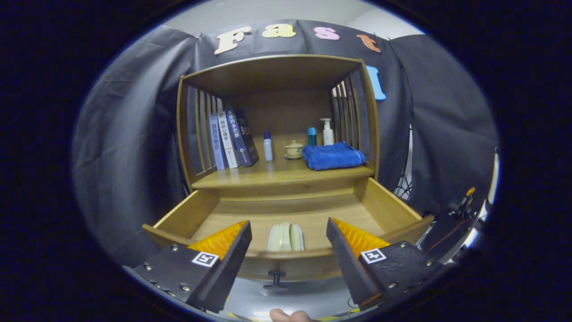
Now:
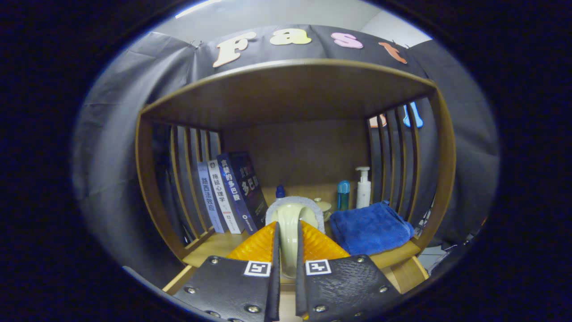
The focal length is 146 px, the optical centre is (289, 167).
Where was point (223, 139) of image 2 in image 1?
[224, 103]
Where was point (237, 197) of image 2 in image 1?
[237, 135]
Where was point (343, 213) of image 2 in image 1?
[311, 146]
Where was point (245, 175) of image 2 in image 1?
[242, 123]
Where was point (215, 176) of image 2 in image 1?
[222, 122]
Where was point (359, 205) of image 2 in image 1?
[325, 144]
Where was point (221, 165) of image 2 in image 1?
[227, 114]
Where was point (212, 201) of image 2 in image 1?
[218, 141]
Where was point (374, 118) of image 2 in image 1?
[334, 88]
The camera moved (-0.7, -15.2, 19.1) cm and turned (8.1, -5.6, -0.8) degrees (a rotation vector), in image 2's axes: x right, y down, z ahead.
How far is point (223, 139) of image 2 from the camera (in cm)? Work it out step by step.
Same point in image 1: (224, 103)
Lens distortion: too large to triangulate
Depth ≈ 50.3 cm
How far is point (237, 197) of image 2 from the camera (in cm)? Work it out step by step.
Same point in image 1: (237, 135)
Lens distortion: too large to triangulate
Depth ≈ 35.5 cm
